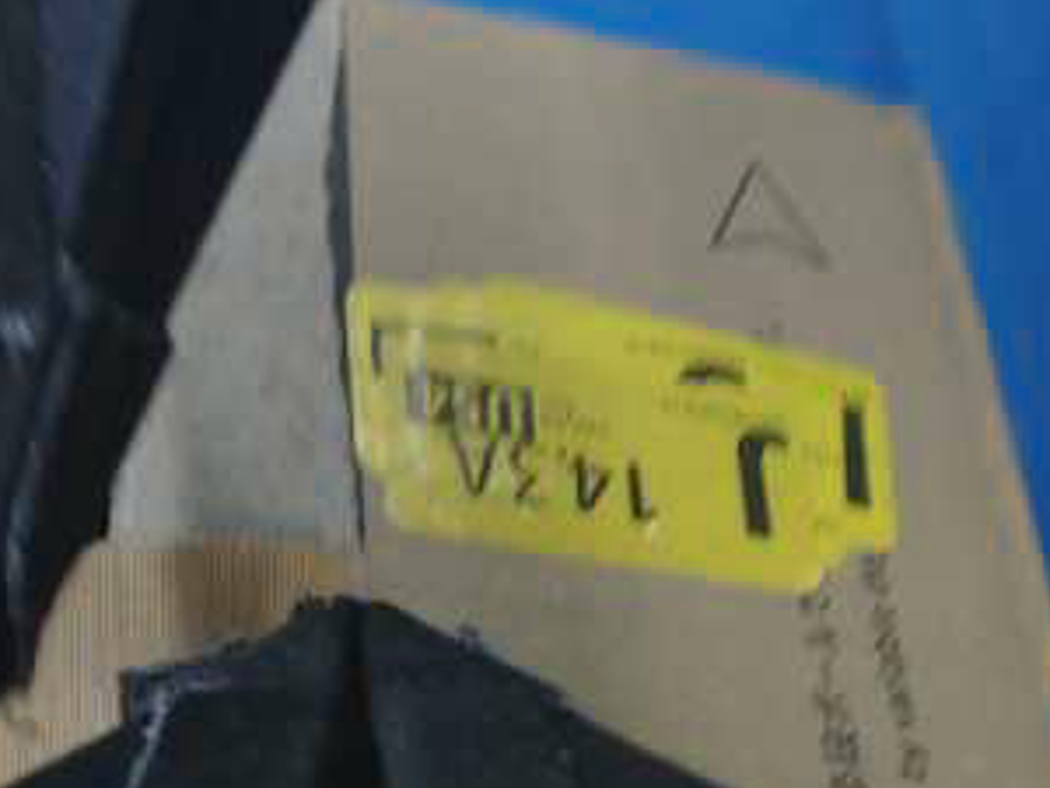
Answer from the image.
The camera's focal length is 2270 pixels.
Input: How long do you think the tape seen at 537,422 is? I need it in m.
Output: 0.060
